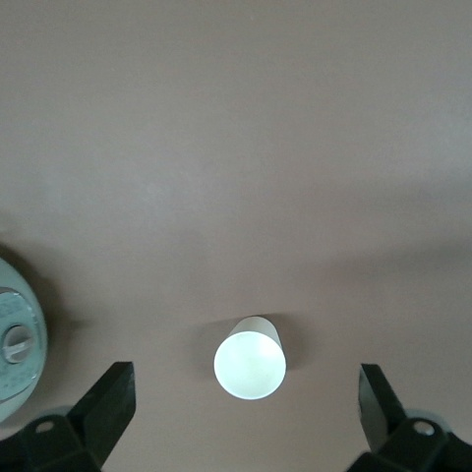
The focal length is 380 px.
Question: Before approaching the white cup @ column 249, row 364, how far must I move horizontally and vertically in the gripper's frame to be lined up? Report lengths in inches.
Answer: left by 0.5 inches, down by 3.5 inches

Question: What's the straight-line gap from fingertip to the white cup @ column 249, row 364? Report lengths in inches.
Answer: 9.8 inches

